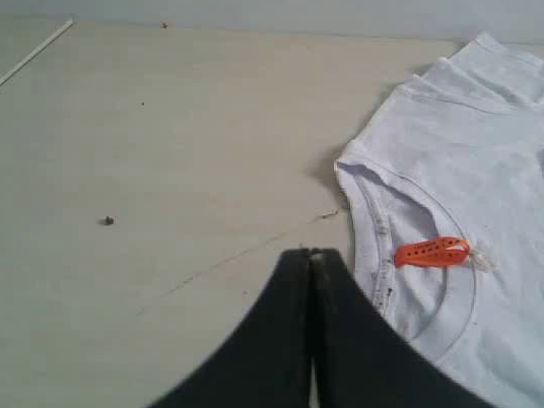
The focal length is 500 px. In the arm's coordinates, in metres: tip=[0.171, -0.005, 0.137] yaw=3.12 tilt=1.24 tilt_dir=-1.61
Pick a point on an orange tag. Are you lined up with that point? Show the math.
Orange tag: at (445, 251)
Spot straight below the gripper: below the picture
Offset right in the picture ≈ 0.101 m
Offset up in the picture ≈ 0.147 m
Picture right, in the arm's axes = (cos(yaw), sin(yaw)) = (cos(3.12), sin(3.12)) = (-1.000, 0.022)
Picture up, in the arm's axes = (-sin(yaw), cos(yaw)) = (-0.022, -1.000)
Move = offset right * picture right + offset up * picture up = 0.101 * (-1.000, 0.022) + 0.147 * (-0.022, -1.000) = (-0.104, -0.145) m
Target = tip + move = (0.171, -0.005) + (-0.104, -0.145) = (0.067, -0.150) m
Length of the move = sqrt((-0.104)^2 + (-0.145)^2) = 0.178 m
Lined up (within 0.02 m)? 0.178 >= 0.02, so no
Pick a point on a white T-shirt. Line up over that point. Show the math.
White T-shirt: at (463, 157)
Spot straight below the gripper: below the picture
Offset right in the picture ≈ 0.148 m
Offset up in the picture ≈ 0.271 m
Picture right, in the arm's axes = (cos(yaw), sin(yaw)) = (cos(3.12), sin(3.12)) = (-1.000, 0.022)
Picture up, in the arm's axes = (-sin(yaw), cos(yaw)) = (-0.022, -1.000)
Move = offset right * picture right + offset up * picture up = 0.148 * (-1.000, 0.022) + 0.271 * (-0.022, -1.000) = (-0.154, -0.268) m
Target = tip + move = (0.171, -0.005) + (-0.154, -0.268) = (0.017, -0.273) m
Length of the move = sqrt((-0.154)^2 + (-0.268)^2) = 0.309 m
Already lined up (within 0.02 m)? 0.309 >= 0.02, so no
